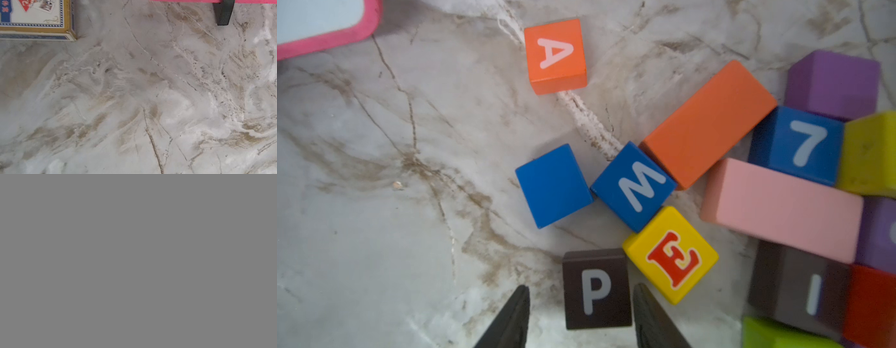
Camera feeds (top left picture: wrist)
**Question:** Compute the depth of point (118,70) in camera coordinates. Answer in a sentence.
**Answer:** From where the picture was taken, point (118,70) is about 0.230 m away.

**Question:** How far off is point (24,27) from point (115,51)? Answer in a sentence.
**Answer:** The distance of point (115,51) from point (24,27) is about 0.072 m.

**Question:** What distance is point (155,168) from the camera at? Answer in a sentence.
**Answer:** The distance from the camera to point (155,168) is 0.213 m.

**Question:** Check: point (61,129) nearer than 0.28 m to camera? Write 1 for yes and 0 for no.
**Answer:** 1

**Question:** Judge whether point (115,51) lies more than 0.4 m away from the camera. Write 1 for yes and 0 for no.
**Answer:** 0

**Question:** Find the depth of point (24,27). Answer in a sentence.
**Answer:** Measured from the camera, point (24,27) is 0.221 m away.

